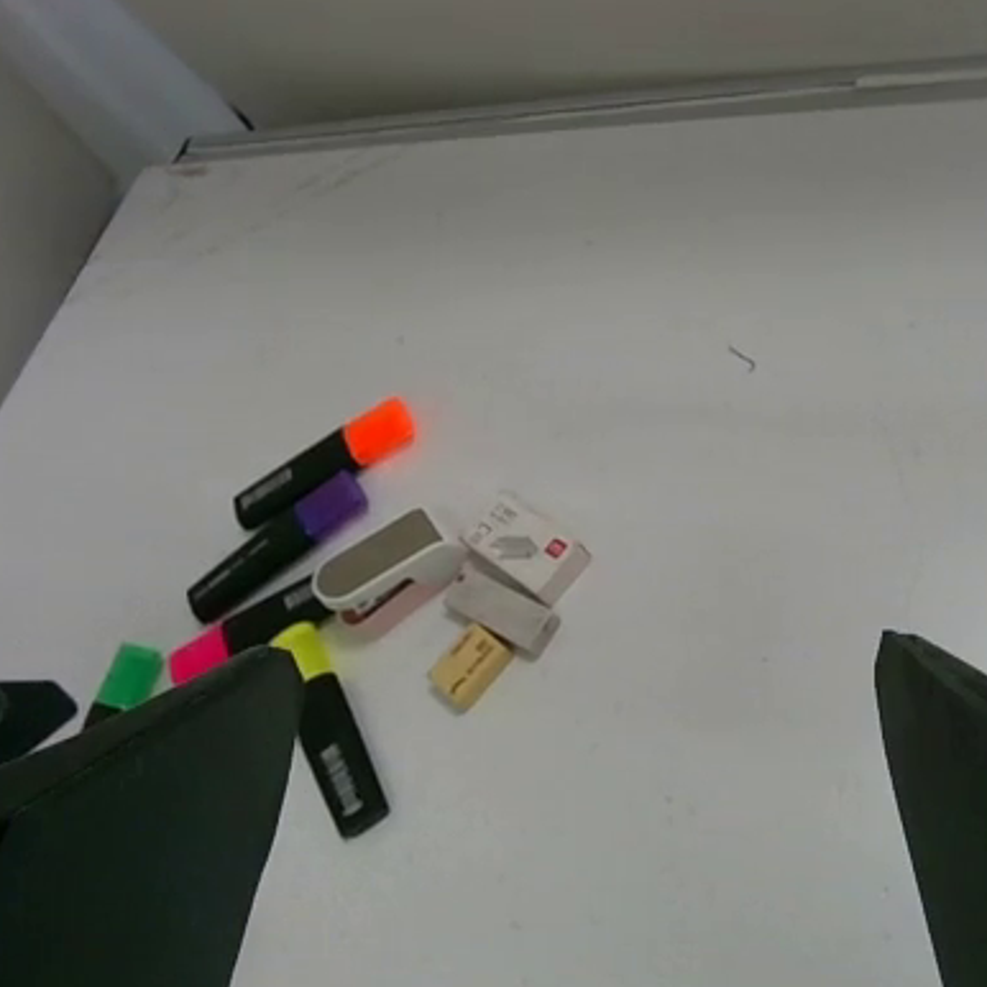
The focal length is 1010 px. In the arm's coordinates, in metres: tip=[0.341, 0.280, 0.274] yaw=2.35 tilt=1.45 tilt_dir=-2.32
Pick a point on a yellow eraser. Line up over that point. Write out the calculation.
Yellow eraser: pixel (476, 658)
Going straight down, the gripper lands at: (851, 953)
Error right in the picture ~ -0.141 m
Error up in the picture ~ 0.126 m
Picture right, in the arm's axes = (cos(yaw), sin(yaw)) = (cos(2.35), sin(2.35)) = (-0.703, 0.711)
Picture up, in the arm's axes = (-sin(yaw), cos(yaw)) = (-0.711, -0.703)
Move = error right * picture right + error up * picture up = -0.141 * (-0.703, 0.711) + 0.126 * (-0.711, -0.703) = (0.010, -0.189) m
New position = tip + move = (0.341, 0.280) + (0.010, -0.189) = (0.351, 0.091) m
Distance to move = sqrt(0.010**2 + (-0.189)**2) = 0.189 m
Already lined up (within 0.02 m)? 0.189 >= 0.02, so no
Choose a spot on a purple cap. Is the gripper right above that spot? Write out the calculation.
Purple cap: pixel (336, 505)
Going straight down, the gripper lands at: (851, 953)
Error right in the picture ~ -0.223 m
Error up in the picture ~ 0.219 m
Picture right, in the arm's axes = (cos(yaw), sin(yaw)) = (cos(2.35), sin(2.35)) = (-0.703, 0.711)
Picture up, in the arm's axes = (-sin(yaw), cos(yaw)) = (-0.711, -0.703)
Move = error right * picture right + error up * picture up = -0.223 * (-0.703, 0.711) + 0.219 * (-0.711, -0.703) = (0.001, -0.313) m
New position = tip + move = (0.341, 0.280) + (0.001, -0.313) = (0.342, -0.033) m
Distance to move = sqrt(0.001**2 + (-0.313)**2) = 0.313 m
Lined up (within 0.02 m)? 0.313 >= 0.02, so no
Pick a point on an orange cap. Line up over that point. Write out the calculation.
Orange cap: pixel (379, 433)
Going straight down, the gripper lands at: (851, 953)
Error right in the picture ~ -0.201 m
Error up in the picture ~ 0.255 m
Picture right, in the arm's axes = (cos(yaw), sin(yaw)) = (cos(2.35), sin(2.35)) = (-0.703, 0.711)
Picture up, in the arm's axes = (-sin(yaw), cos(yaw)) = (-0.711, -0.703)
Move = error right * picture right + error up * picture up = -0.201 * (-0.703, 0.711) + 0.255 * (-0.711, -0.703) = (-0.040, -0.322) m
New position = tip + move = (0.341, 0.280) + (-0.040, -0.322) = (0.301, -0.042) m
Distance to move = sqrt((-0.040)**2 + (-0.322)**2) = 0.324 m
Already lined up (within 0.02 m)? 0.324 >= 0.02, so no
